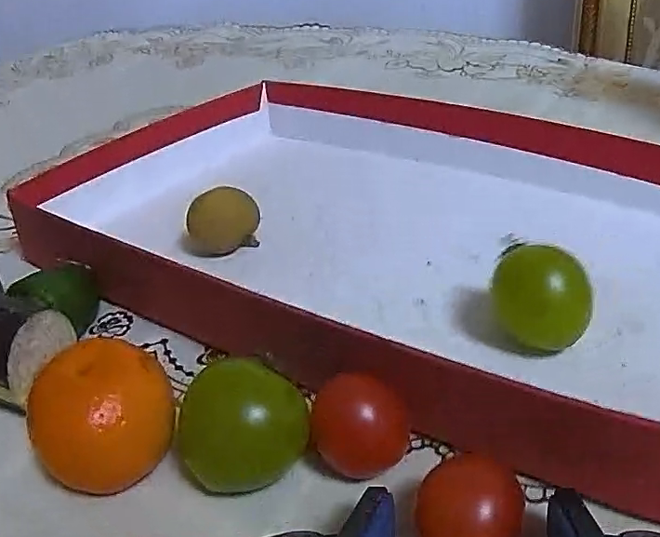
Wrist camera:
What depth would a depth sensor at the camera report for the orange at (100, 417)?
approximately 17.3 cm

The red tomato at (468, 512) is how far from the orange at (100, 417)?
approximately 9.7 cm

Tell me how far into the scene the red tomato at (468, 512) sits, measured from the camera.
approximately 13.4 cm

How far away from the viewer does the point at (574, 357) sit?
approximately 21.9 cm

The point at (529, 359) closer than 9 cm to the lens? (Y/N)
N

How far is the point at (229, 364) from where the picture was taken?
approximately 18.0 cm

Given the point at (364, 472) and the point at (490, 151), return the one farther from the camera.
the point at (490, 151)

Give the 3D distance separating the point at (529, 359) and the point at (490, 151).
approximately 15.6 cm

